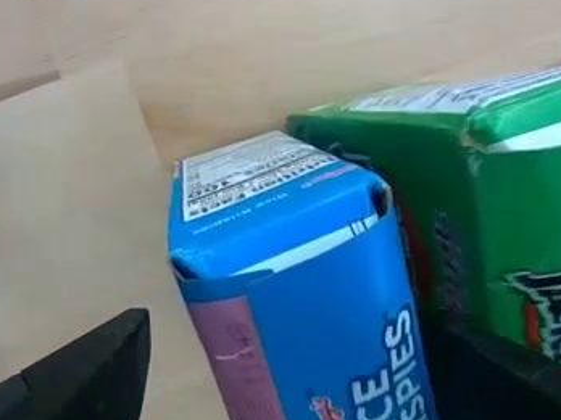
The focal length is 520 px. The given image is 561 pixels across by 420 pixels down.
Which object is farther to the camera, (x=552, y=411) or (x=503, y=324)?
(x=503, y=324)

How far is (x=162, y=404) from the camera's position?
0.730ft

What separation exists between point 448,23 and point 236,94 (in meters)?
0.090

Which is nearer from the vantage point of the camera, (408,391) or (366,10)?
(408,391)

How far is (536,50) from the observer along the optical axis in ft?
0.748

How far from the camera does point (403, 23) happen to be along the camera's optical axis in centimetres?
21.2

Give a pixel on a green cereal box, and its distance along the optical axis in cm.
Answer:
(540,256), 9.7 cm

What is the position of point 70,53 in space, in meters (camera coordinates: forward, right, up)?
(0.186, -0.076, 0.056)

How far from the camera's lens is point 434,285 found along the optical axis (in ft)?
0.385

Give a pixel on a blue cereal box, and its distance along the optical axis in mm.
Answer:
(315, 351), 86 mm

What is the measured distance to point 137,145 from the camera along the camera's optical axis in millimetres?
198

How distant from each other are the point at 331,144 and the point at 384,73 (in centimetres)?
7.5

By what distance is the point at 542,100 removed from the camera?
0.306 ft

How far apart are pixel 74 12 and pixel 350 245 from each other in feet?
0.492

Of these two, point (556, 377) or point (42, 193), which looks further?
point (42, 193)

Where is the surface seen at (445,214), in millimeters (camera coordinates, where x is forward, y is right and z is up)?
(105, 32, -1)

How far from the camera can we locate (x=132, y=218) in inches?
7.98

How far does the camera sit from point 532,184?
93 mm

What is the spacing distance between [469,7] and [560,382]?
0.180 m
